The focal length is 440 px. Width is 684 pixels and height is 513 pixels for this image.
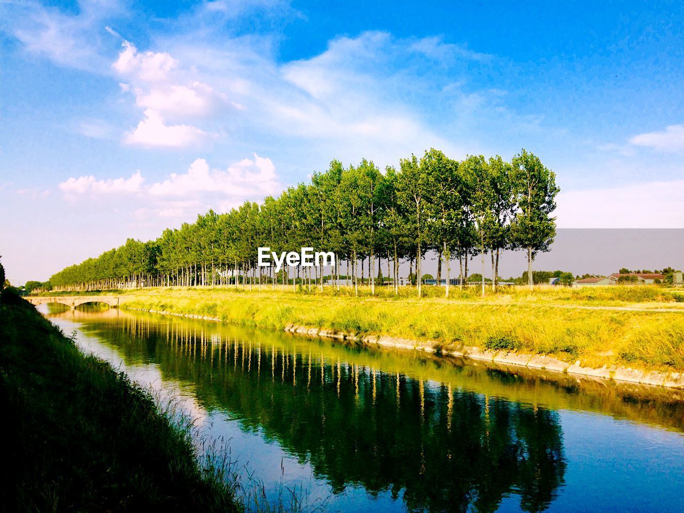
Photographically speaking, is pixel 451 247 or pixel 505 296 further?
pixel 451 247

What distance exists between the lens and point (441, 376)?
29797mm

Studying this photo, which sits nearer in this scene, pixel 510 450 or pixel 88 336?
pixel 510 450

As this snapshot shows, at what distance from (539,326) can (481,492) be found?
2205cm

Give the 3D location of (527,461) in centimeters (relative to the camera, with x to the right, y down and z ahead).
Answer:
(696, 773, 1641)

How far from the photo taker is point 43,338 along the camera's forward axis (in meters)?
26.3

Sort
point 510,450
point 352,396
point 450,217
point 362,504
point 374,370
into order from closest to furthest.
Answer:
point 362,504 < point 510,450 < point 352,396 < point 374,370 < point 450,217

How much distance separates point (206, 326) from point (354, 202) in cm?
2933

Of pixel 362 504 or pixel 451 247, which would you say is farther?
pixel 451 247

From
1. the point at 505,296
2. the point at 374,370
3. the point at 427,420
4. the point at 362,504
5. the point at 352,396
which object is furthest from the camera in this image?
the point at 505,296

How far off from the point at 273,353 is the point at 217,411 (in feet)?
57.1

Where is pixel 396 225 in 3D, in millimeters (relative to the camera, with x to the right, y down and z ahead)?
(7971, -4515, 64125)

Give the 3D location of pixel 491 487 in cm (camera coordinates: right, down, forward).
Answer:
(492, 761, 1438)

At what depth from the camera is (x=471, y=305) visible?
4559cm

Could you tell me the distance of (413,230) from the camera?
61656 millimetres

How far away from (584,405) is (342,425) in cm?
1294

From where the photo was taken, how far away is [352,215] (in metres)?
71.3

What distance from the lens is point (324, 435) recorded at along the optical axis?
1920 centimetres

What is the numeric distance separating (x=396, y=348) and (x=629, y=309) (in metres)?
19.2

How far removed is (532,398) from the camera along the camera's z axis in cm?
2422

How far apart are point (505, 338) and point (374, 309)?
58.5 ft

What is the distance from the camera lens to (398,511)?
13047mm

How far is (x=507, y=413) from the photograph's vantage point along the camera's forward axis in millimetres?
21906
